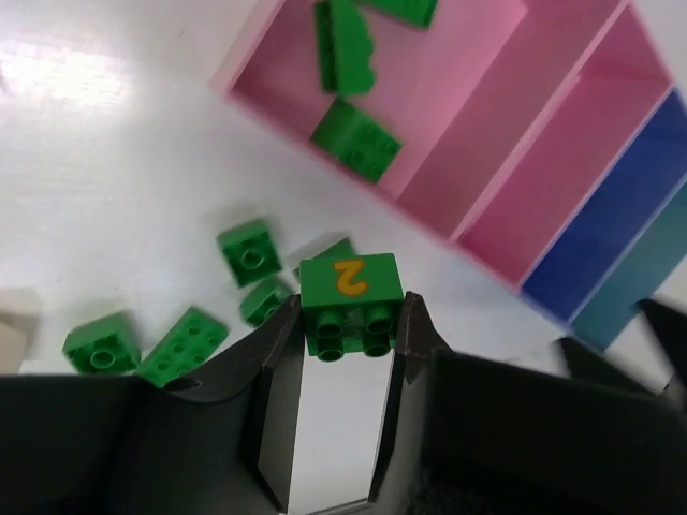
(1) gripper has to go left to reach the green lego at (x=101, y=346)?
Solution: Yes.
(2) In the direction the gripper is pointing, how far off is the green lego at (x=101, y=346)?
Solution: About 1.4 in.
